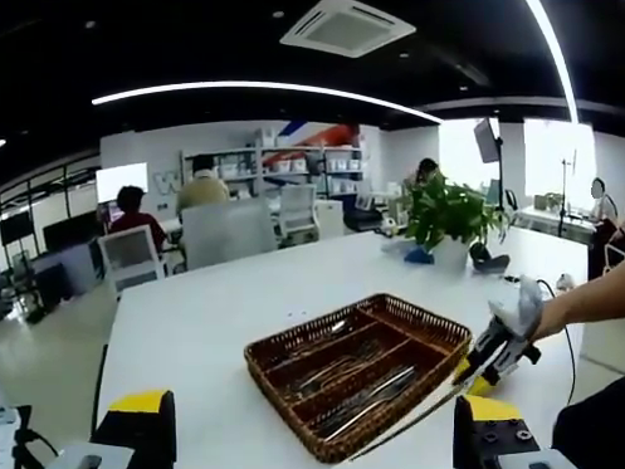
Prompt: Nearer to camera: the spot at pixel (338, 73), or the spot at pixel (460, 175)?
Response: The spot at pixel (338, 73).

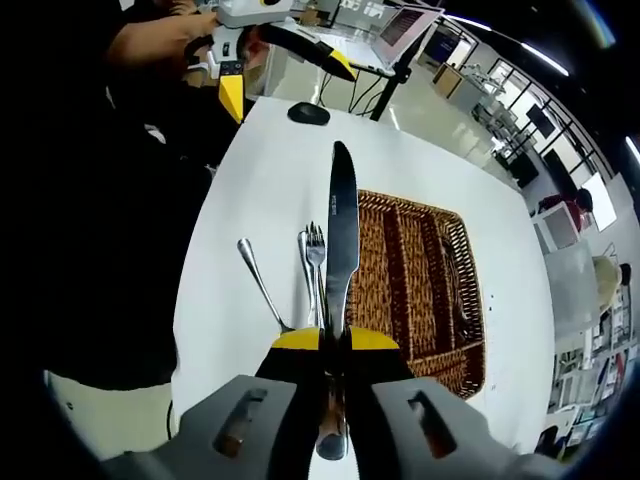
Prompt: Nearer to camera: the spot at pixel (437, 132), or the spot at pixel (260, 75)?
Response: The spot at pixel (260, 75).

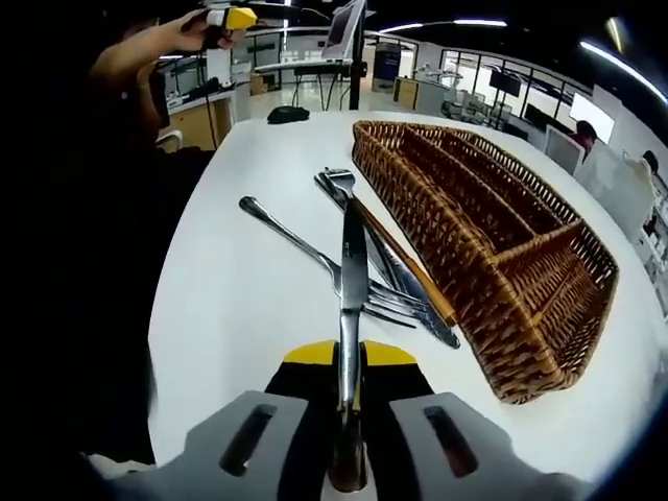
Prompt: Nearer to camera: the spot at pixel (462, 97), or the spot at pixel (336, 161)?
Response: The spot at pixel (336, 161).

